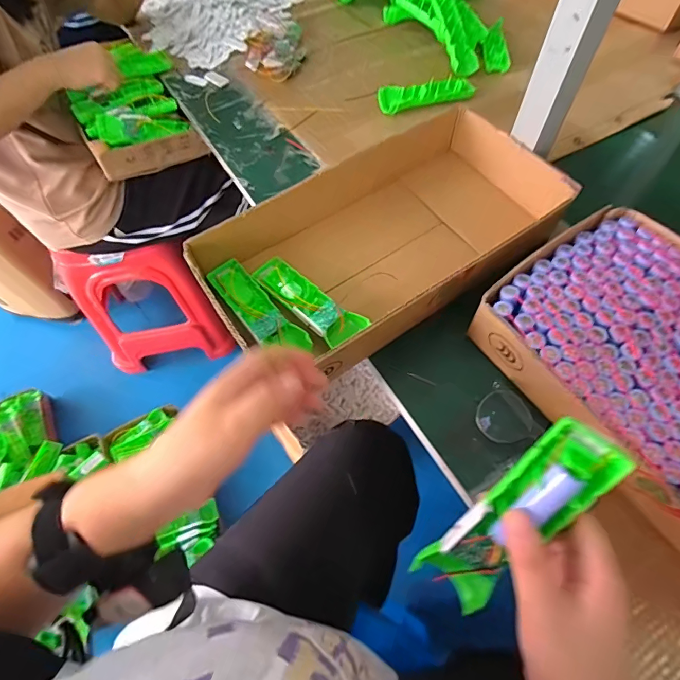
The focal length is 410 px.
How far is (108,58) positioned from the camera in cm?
67.2

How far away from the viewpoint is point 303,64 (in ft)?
2.514

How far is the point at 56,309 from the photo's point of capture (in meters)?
1.377

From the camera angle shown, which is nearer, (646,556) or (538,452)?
(538,452)

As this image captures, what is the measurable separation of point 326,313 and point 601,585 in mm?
329

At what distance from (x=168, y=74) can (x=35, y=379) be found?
1395mm

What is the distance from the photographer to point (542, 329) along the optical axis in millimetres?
394

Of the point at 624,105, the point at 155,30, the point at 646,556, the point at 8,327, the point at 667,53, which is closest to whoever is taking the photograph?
the point at 646,556

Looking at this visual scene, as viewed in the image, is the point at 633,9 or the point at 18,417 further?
the point at 18,417

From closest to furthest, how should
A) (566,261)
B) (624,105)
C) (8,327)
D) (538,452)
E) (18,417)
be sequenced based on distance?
(538,452) → (566,261) → (624,105) → (18,417) → (8,327)

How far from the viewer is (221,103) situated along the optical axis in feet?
2.409

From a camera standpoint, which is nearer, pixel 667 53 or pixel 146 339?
pixel 667 53

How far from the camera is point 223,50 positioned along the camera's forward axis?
0.802m

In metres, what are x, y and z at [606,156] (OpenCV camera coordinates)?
(0.555, -0.381, 0.856)

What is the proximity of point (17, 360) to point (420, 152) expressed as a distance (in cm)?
172.0

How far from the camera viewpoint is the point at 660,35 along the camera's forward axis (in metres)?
0.789

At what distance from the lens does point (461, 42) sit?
0.734 meters

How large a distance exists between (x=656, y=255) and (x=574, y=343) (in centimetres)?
15.7

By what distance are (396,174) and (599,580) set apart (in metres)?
0.509

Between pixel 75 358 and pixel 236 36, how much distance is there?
1403 millimetres

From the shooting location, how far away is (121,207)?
2.696 ft

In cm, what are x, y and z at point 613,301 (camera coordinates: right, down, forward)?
(27.0, -3.8, 40.6)

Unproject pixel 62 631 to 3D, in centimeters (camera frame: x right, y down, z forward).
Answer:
(-21.9, 23.0, 32.5)
